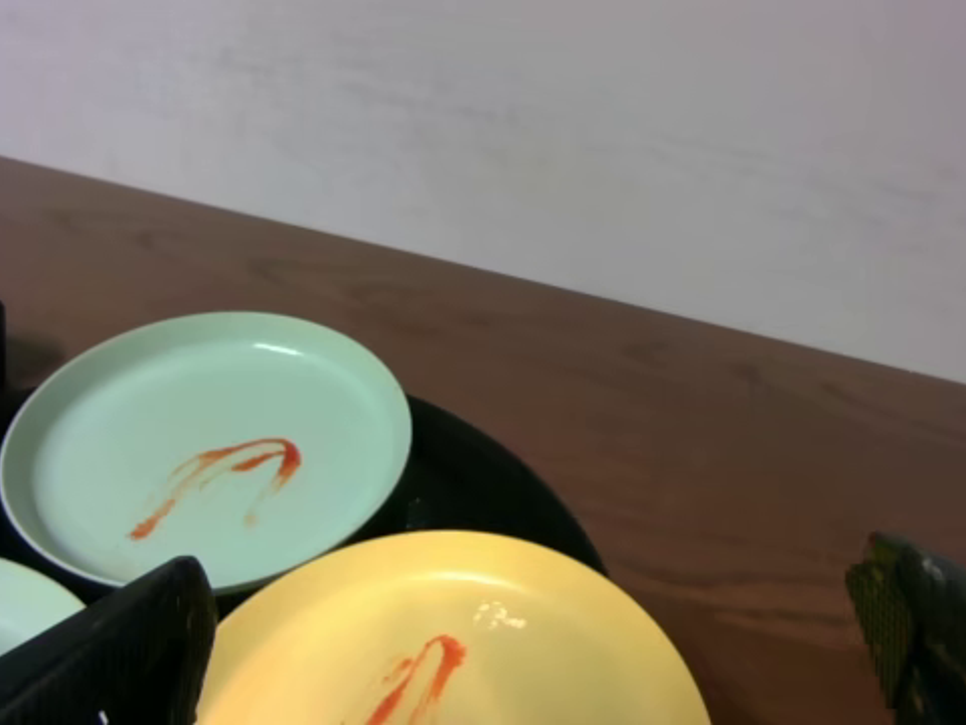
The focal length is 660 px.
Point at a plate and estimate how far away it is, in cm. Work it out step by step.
Pixel: (206, 444)
Edges: (3, 453), (407, 453)
Size in the image = 407 - 3 = 404 px
True size ~ 20.2 cm
Distance = focal length * true size / size in the image = 660 * 20.2 / 404 = 33.0 cm
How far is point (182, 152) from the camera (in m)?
0.652
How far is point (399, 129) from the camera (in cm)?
58.6
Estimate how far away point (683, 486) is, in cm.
42.2
